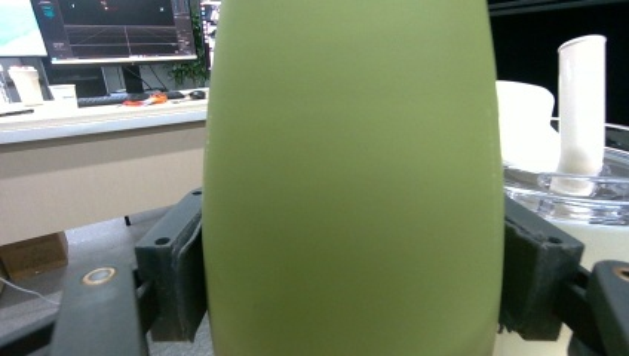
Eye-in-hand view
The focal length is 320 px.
1. Point to a green bottle.
349,184
2. Please determine how far apart the spot at pixel 266,330 and the spot at pixel 131,157 are. I need it in cm.
135.7
3. Which sits closer to the camera, the spot at pixel 36,202 or the spot at pixel 386,321, in this frame?
spot at pixel 386,321
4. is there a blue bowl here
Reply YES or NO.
NO
